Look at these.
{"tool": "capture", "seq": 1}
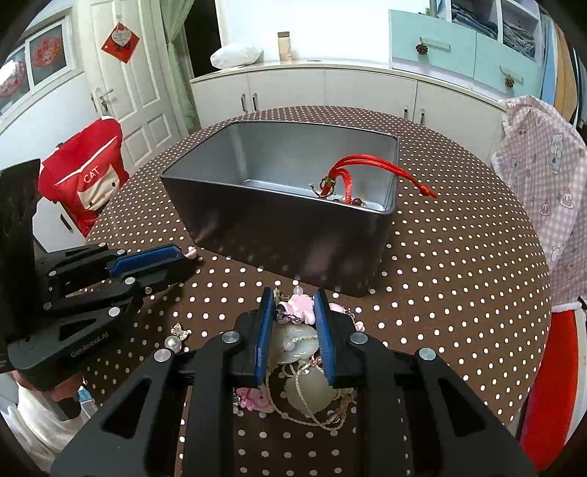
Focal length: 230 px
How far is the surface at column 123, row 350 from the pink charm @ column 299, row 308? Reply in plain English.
About 130mm, straight-line.

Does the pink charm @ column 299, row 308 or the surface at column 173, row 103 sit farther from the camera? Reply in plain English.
Farther: the surface at column 173, row 103

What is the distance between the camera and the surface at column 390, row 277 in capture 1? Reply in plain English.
About 139mm.

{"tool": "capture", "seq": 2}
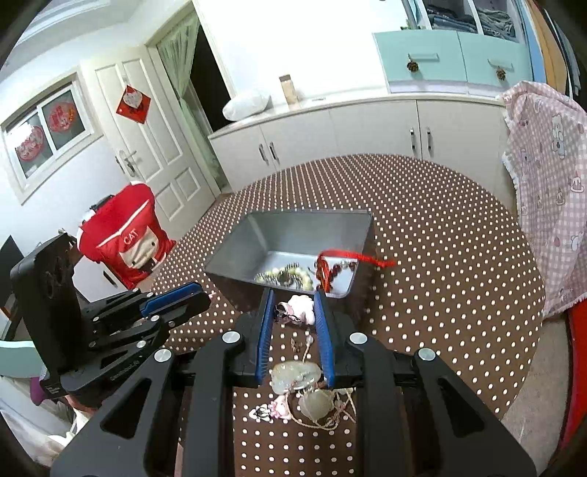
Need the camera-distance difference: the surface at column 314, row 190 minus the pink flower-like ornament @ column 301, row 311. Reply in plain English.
That's about 274mm.

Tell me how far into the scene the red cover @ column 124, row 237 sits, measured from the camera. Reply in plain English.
About 806mm.

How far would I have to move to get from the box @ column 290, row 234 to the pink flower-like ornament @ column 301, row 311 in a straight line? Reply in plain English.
Estimated: 148mm.

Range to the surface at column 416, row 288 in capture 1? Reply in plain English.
131mm or so.

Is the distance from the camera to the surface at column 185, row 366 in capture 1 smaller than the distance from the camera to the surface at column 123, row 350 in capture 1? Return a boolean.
true

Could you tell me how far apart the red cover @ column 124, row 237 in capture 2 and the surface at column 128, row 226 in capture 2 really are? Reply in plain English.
Straight line: 57mm.

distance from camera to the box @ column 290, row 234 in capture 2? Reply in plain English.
The box @ column 290, row 234 in capture 2 sits about 256mm away.

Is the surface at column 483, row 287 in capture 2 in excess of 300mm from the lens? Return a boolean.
false

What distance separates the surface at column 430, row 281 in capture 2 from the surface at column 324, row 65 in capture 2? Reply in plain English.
About 1380mm.

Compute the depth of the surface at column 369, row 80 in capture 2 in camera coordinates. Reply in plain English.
Somewhere near 1016mm.

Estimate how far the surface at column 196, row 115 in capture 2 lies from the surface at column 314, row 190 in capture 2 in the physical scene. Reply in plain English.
Roughly 2389mm in a straight line.

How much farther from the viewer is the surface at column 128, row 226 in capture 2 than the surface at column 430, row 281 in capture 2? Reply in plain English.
About 638mm.

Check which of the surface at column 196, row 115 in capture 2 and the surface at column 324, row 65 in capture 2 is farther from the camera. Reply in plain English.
The surface at column 196, row 115 in capture 2 is the more distant one.

